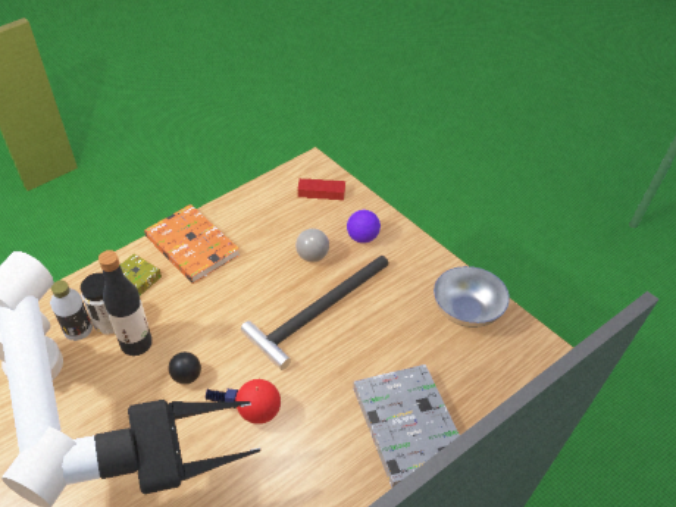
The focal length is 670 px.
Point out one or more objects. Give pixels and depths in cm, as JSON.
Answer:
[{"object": "ball", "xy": [312, 244], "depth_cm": 130.0}, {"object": "bottle", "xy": [69, 312], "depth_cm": 113.7}, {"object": "book", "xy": [191, 243], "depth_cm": 134.6}]

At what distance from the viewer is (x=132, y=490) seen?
100.6 centimetres

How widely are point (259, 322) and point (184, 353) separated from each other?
0.170m

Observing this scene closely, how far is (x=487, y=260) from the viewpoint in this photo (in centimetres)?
235.0

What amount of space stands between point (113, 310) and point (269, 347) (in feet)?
0.906

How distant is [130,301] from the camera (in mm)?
1081

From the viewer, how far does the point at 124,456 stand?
2.853 feet

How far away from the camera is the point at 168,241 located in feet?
4.418

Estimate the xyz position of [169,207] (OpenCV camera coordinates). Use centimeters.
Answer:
(-62.8, -17.0, 247.8)

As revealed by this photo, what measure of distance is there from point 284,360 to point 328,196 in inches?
17.47

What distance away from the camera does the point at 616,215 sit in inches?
99.22

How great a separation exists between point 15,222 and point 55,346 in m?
1.464

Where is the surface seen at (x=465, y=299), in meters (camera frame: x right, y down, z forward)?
(0.234, 0.087, 1.294)

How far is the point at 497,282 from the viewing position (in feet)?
4.186

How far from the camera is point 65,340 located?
119.4 cm
